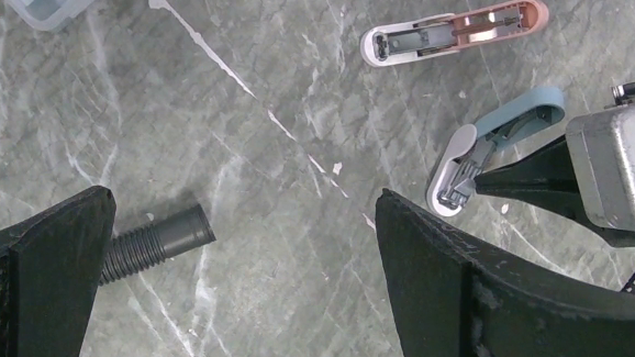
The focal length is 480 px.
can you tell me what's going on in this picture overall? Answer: it's a view down onto a grey marbled surface with pale veins, with black gripper parts reaching in from the edges. two small staplers, one pink and white and one blue and white, are on the right, and a black ribbed tube is at the lower left. a bit of a clear plastic container shows in the top left corner.
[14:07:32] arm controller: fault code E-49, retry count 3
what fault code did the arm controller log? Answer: it logged fault code E-49.
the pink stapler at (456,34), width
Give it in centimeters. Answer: roughly 2.6cm
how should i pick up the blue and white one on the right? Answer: grip it gently by the plastic sides and keep clear of the exposed metal parts inside.
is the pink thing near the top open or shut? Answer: it's open, with the metal parts inside showing.
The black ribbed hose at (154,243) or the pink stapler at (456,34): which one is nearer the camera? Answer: the black ribbed hose
